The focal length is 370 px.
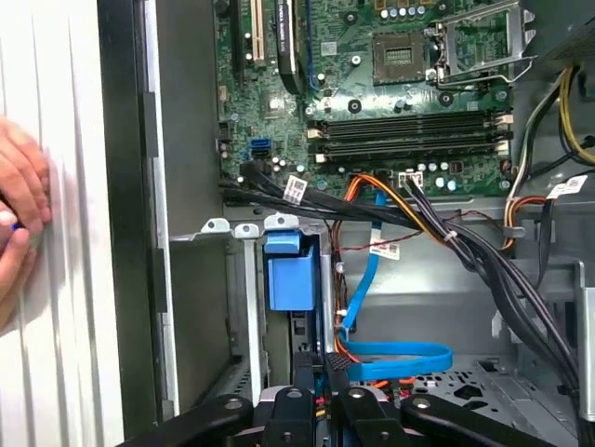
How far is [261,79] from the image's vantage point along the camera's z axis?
32.3 centimetres

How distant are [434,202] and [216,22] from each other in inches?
9.77

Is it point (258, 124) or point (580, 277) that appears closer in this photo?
point (580, 277)

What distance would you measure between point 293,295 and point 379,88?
0.690 ft

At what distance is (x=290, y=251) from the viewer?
0.592 feet

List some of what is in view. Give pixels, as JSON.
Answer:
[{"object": "looping blue flat cable", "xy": [401, 358]}]

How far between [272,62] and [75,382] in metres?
0.37

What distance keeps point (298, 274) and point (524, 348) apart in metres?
0.23

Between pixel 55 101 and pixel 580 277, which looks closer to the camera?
pixel 580 277

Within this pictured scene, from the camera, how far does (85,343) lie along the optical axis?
0.38 meters

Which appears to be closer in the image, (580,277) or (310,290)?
(310,290)

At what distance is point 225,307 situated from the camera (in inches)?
13.07

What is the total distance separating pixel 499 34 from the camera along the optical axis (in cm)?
29.1

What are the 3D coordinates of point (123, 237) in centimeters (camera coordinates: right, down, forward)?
(-8.3, 0.4, 17.6)

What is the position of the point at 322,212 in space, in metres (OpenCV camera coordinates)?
(0.019, -0.010, 0.260)

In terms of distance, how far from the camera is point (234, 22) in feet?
1.04

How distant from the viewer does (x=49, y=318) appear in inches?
15.05

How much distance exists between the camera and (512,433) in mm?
92
